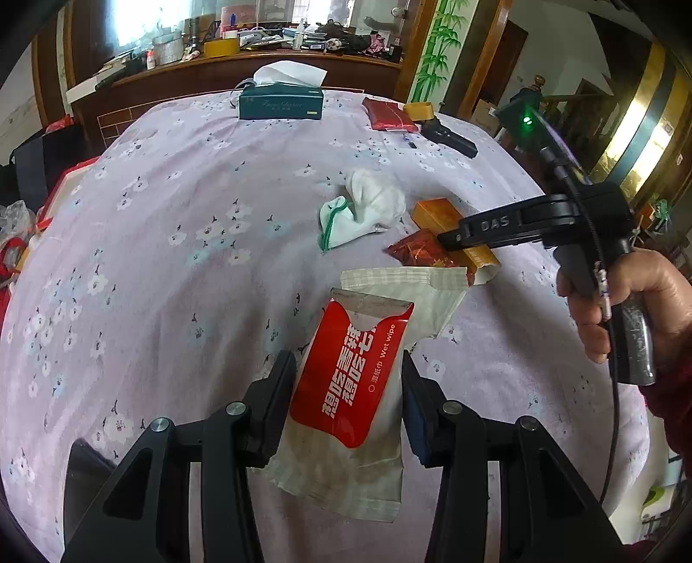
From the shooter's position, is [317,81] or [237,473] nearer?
[237,473]

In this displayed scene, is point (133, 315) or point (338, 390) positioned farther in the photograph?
point (133, 315)

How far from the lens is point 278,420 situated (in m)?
0.08

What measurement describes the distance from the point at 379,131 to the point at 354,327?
427mm

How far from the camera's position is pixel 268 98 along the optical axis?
0.35m

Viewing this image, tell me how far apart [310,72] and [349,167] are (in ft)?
0.73

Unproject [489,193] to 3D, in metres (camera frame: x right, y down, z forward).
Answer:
(0.232, -0.151, 0.362)

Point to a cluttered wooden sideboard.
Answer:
(260, 55)

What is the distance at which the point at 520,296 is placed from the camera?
25.0cm

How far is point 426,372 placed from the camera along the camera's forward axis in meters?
0.19

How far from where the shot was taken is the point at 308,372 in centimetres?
10.3

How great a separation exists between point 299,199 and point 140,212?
189 millimetres

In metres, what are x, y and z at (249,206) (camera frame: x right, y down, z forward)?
(-0.098, -0.084, 0.255)

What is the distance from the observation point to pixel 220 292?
0.646 ft

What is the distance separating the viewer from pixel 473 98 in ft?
2.27

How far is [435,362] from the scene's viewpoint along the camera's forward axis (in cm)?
19.5

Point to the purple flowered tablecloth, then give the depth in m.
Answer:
[173, 242], 0.216 m

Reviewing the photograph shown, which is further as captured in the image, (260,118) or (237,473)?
(260,118)

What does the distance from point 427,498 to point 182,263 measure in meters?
0.27
